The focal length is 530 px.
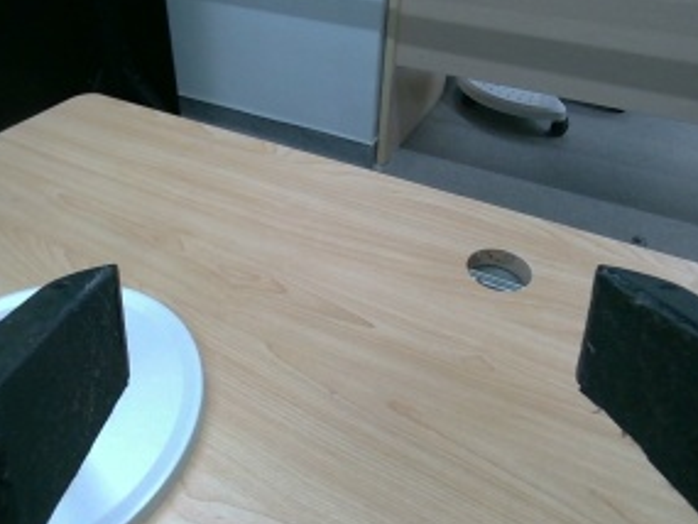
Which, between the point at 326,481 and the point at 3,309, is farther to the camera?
the point at 3,309

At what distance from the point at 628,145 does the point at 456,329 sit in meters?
1.659

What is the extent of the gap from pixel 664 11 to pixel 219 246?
1146 millimetres

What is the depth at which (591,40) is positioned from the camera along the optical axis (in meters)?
1.216

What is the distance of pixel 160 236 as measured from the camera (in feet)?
1.424

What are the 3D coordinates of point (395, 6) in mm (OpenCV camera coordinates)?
(114, -642, 1335)

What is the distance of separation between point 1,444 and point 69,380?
1.6cm

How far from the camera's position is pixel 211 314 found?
37.2 centimetres

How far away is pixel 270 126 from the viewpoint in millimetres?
1683

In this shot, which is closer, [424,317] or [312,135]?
[424,317]

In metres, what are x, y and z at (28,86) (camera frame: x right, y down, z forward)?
(-0.890, -0.486, 1.393)

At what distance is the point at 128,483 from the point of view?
0.880 ft

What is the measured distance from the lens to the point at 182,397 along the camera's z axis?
307 mm

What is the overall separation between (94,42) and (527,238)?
135.9 cm

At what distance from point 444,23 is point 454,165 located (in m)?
0.436

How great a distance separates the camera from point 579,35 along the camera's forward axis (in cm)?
122.0

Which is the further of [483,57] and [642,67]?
[483,57]

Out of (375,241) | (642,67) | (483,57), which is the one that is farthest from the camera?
(483,57)

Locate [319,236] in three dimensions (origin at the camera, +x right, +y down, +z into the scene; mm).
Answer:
(-25, -21, 443)

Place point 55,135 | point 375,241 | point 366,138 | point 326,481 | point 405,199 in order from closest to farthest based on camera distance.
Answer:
point 326,481 → point 375,241 → point 405,199 → point 55,135 → point 366,138

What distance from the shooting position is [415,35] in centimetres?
136.8

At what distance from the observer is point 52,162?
0.514 meters

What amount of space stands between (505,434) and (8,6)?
1.543 meters
